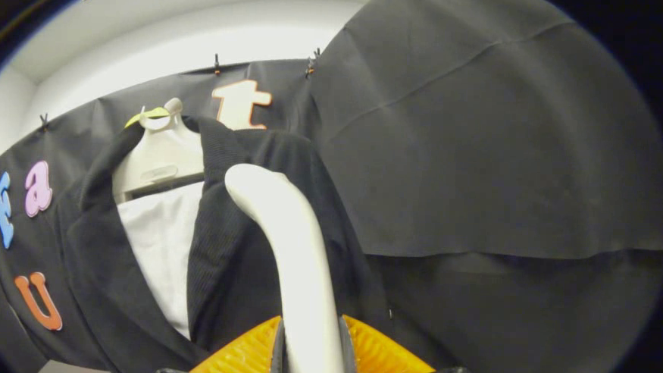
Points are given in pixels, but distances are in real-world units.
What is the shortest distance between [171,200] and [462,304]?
1.798 ft

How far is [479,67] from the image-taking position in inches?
12.24

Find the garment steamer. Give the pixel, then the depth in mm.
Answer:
[295,261], 121 mm

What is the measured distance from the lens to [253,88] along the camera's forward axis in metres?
0.81

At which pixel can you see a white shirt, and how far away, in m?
[162, 247], 0.207 m

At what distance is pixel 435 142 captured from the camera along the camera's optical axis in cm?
43.5

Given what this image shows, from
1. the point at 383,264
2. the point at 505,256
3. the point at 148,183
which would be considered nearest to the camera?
the point at 148,183

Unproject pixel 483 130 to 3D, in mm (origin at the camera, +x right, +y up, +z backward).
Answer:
(253, 117, -342)

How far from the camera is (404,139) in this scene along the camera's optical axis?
0.50 m

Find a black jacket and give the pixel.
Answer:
(237, 247)

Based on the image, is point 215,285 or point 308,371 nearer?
point 308,371

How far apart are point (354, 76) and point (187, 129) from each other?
0.50 meters

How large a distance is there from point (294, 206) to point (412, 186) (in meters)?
0.40

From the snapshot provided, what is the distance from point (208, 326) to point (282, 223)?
18.0 centimetres

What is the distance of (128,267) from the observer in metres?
0.18

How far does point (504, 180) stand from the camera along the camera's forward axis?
31.9 cm

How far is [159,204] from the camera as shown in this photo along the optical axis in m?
0.22

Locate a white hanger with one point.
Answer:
(158,156)

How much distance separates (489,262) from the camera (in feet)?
1.14

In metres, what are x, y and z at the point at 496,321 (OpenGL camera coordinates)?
(0.332, -0.279, -0.316)

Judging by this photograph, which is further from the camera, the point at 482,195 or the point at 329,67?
the point at 329,67
